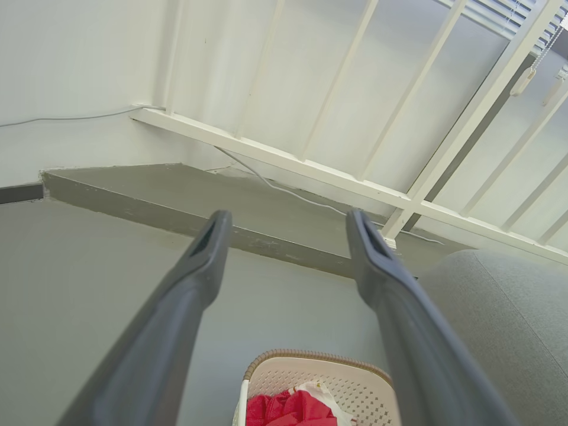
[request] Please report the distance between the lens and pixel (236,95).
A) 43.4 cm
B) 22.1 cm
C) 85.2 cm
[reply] C) 85.2 cm
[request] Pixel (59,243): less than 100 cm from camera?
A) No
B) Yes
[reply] B) Yes
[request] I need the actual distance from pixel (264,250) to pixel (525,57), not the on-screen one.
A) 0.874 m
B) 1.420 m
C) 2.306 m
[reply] A) 0.874 m
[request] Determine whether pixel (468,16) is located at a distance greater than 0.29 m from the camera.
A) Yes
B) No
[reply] A) Yes
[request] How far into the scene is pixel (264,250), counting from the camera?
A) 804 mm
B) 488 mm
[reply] A) 804 mm
